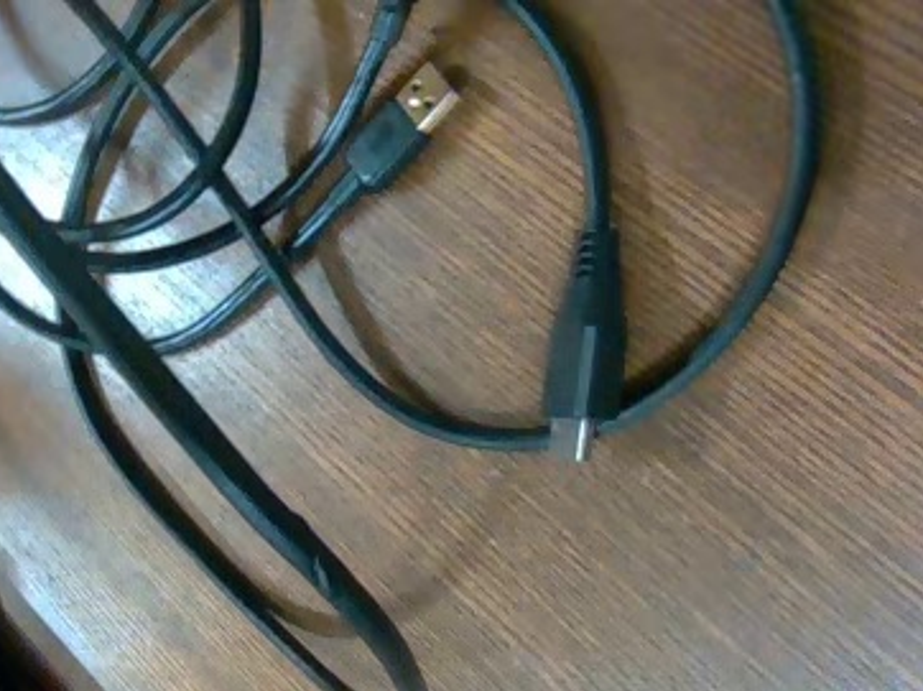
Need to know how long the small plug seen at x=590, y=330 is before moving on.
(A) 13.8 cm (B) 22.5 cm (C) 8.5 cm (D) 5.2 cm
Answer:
D
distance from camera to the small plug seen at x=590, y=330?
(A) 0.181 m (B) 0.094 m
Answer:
A
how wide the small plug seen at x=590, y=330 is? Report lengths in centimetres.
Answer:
1.6 cm
